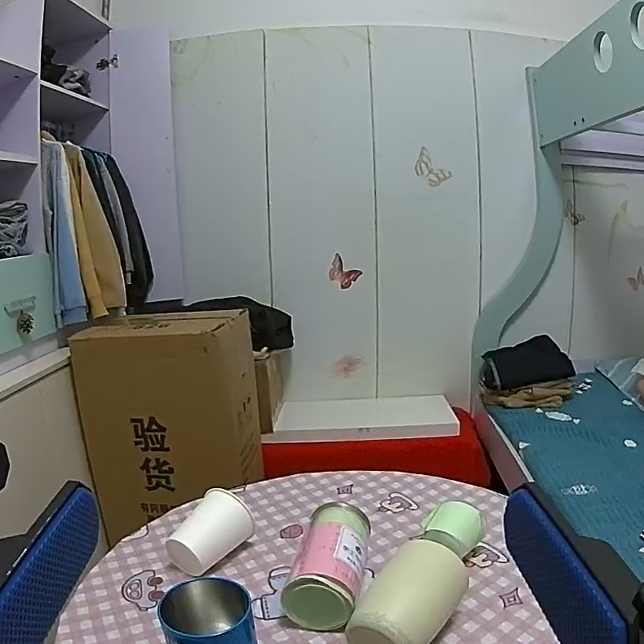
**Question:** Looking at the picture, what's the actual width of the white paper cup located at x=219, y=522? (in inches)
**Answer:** 2 inches

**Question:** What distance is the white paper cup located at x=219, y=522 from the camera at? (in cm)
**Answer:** 52 centimeters

